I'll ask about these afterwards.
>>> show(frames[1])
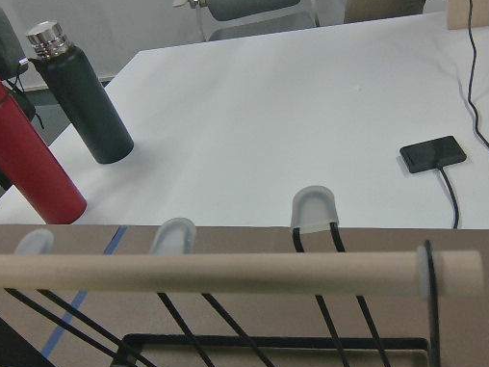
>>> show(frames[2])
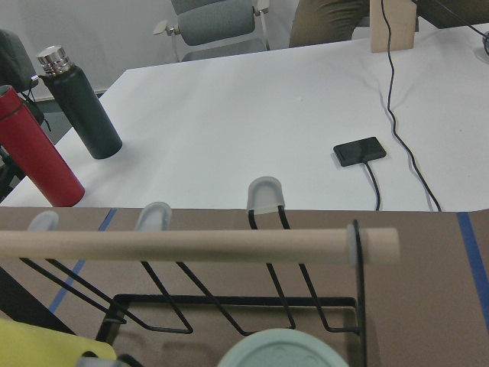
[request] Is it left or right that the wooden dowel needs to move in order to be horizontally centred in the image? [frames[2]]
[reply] left
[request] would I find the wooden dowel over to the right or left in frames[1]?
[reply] right
